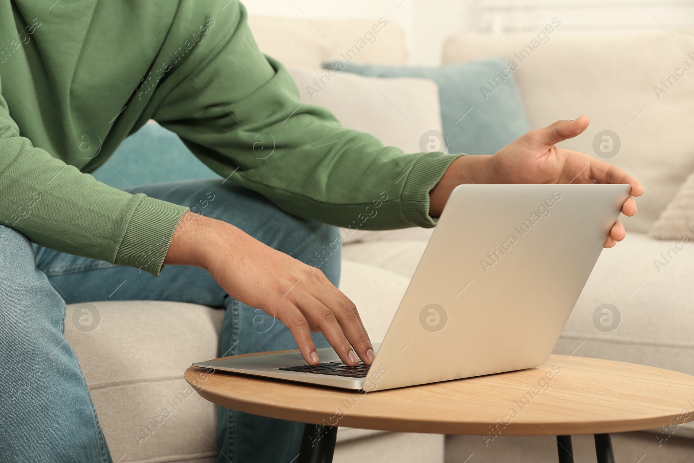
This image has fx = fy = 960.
distance from the silver laptop near (477, 291) to the laptop keyboard near (332, 369) is roughly 181 mm
Of the surface at (52, 24) and the sweatshirt cuff near (149, 234), the one farther from the camera is the surface at (52, 24).
From where the picture was taken, the laptop keyboard is about 1020 mm away.
